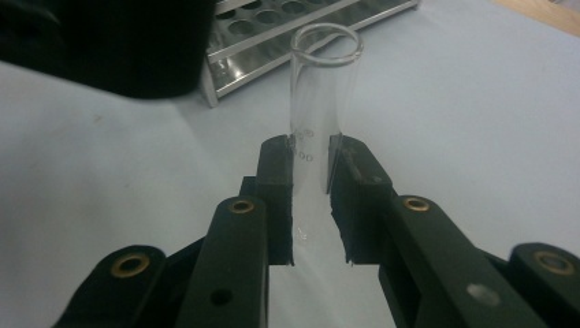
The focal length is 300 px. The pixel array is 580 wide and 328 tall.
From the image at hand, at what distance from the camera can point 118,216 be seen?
0.175 m

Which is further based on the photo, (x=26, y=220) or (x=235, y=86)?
(x=235, y=86)

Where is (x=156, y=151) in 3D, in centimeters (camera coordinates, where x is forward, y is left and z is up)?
(20.3, 9.1, 0.9)

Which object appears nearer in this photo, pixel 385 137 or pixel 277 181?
pixel 277 181

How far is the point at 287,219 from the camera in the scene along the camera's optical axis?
7.7cm

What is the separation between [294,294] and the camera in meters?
0.150

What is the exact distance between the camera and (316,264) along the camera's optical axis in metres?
0.159

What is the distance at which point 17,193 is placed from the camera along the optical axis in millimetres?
184

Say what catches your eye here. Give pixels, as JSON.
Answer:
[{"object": "clear glass test tube", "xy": [322, 96]}]

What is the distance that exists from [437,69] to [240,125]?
174mm

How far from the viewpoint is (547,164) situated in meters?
0.196

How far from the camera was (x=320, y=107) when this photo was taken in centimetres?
7.4

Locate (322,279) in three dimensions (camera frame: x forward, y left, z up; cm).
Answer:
(15.5, -1.7, -6.0)

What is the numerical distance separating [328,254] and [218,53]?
14.6cm

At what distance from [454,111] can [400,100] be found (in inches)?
1.61

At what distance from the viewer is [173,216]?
175 mm

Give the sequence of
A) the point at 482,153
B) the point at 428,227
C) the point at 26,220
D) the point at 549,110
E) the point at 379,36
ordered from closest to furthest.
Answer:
1. the point at 428,227
2. the point at 26,220
3. the point at 482,153
4. the point at 549,110
5. the point at 379,36

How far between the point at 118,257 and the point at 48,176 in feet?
0.590
